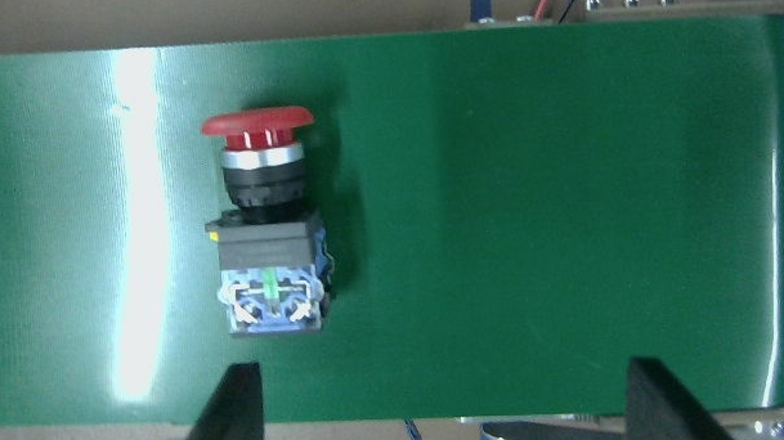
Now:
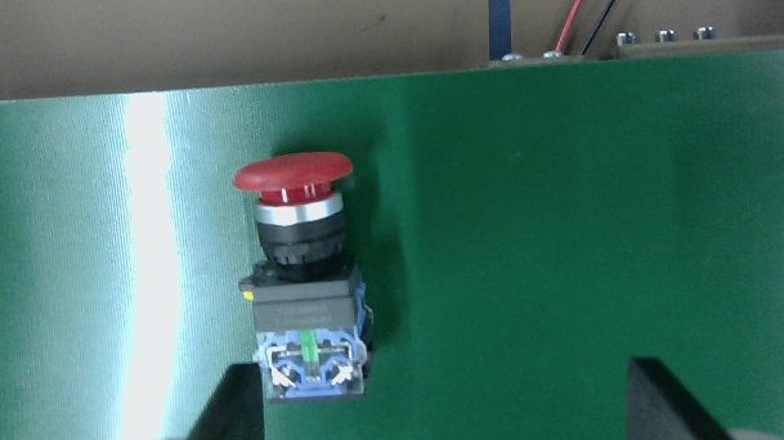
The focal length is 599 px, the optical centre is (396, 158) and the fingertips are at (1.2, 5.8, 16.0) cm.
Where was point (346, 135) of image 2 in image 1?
[310, 92]
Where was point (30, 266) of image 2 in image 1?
[15, 215]
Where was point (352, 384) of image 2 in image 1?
[309, 320]
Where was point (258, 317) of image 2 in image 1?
[222, 255]
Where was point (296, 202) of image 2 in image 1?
[259, 148]
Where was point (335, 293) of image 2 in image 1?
[294, 234]
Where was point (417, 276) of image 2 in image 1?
[377, 227]
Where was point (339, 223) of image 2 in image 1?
[299, 170]
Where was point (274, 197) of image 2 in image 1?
[238, 142]
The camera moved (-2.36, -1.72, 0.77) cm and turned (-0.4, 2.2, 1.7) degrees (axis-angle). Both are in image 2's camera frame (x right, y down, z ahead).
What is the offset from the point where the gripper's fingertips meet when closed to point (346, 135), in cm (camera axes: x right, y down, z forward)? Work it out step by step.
Same point in image 1: (310, 92)
Lens distortion: small
With the camera's turn undone = (310, 92) rotated by (0.4, -2.2, -1.7) degrees = (284, 90)
Shift in x = 284 - 346 = -62 px
Pixels from centre = 284 - 396 = -112 px
Depth = (focal length * move right - pixels from centre * move ahead) / shift = (599 * (-2.36) - (-112) * 0.77) / (-62) = (-1413.64 - (-86.24)) / (-62) = -1327.4 / (-62) = 21.4 cm
Right of the camera = (x - centre x) * depth / focal length = (346 - 396) * 21.4 / 599 = -1.8 cm
Down from the camera = (y - centre y) * depth / focal length = (135 - 158) * 21.4 / 599 = -0.8 cm
Offset = (right, down, depth) - fingertips = (-1.8, -0.8, 21.4) - (1.2, 5.8, 16.0) = (-3.0, -6.6, 5.4) cm
If I closed now, would that point be between the fingertips? no
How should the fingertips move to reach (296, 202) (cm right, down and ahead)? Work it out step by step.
Same point in image 1: (259, 148)
Lens distortion: small
With the camera's turn undone = (259, 148) rotated by (0.4, -2.2, -1.7) degrees = (234, 148)
Shift in x = 234 - 296 = -62 px
Pixels from centre = 234 - 396 = -162 px
Depth = (focal length * move right - pixels from centre * move ahead) / shift = (599 * (-2.36) - (-162) * 0.77) / (-62) = (-1413.64 - (-124.74)) / (-62) = -1288.9 / (-62) = 20.8 cm
Right of the camera = (x - centre x) * depth / focal length = (296 - 396) * 20.8 / 599 = -3.5 cm
Down from the camera = (y - centre y) * depth / focal length = (202 - 158) * 20.8 / 599 = 1.5 cm
Offset = (right, down, depth) - fingertips = (-3.5, 1.5, 20.8) - (1.2, 5.8, 16.0) = (-4.7, -4.3, 4.8) cm
If I closed now, would that point be between the fingertips? no
